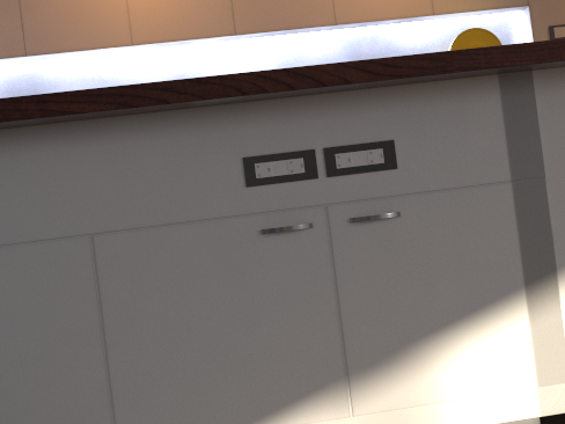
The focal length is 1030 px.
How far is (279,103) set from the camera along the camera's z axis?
2.34 metres

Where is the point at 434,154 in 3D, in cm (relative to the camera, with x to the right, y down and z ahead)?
(35, -13, 234)

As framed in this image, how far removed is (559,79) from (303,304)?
791mm

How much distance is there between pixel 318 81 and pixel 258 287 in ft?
1.59

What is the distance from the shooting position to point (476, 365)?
2.34 metres

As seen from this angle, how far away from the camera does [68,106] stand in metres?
2.22

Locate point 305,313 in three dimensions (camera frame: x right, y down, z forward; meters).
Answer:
(0.05, 0.23, 2.34)

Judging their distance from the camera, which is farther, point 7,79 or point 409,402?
point 7,79

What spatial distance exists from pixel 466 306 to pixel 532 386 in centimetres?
24

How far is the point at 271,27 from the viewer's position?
16.4ft

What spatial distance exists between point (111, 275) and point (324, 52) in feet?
10.2

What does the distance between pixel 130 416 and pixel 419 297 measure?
27.1 inches

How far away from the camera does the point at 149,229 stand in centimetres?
234

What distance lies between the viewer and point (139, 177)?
7.67ft

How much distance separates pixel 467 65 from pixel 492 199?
328 millimetres

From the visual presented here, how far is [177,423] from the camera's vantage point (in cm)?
234

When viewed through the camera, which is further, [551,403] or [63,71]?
[63,71]

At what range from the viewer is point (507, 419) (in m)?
2.34

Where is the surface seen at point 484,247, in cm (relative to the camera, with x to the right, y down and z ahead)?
(47, 8, 234)

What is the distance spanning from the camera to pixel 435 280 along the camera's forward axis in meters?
2.34

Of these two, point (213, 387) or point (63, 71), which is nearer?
point (213, 387)
